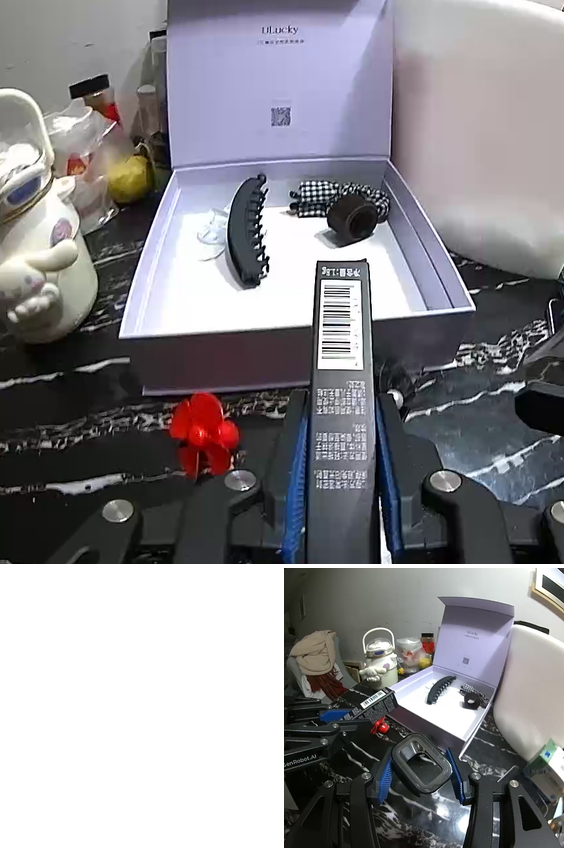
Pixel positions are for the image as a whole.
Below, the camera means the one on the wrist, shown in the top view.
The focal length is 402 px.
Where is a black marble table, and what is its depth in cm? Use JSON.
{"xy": [33, 447], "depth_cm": 20.7}
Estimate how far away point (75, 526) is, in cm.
17.5
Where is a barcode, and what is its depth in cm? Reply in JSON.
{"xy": [339, 324], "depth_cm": 12.0}
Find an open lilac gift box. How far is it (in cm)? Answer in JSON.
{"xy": [288, 355], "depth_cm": 24.4}
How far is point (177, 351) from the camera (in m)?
0.226
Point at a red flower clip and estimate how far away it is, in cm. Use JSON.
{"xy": [203, 434], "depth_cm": 20.5}
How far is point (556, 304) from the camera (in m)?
0.327
